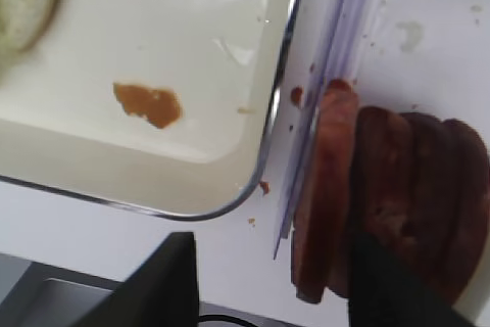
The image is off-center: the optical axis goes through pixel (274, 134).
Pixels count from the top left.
### how far away is the meat patty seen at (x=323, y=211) from the gripper's fingertips in x, y and z? use centimeters and camera axes x right, y down, z forward, measuring from the fingertips.
1.2, -1.5, 0.0

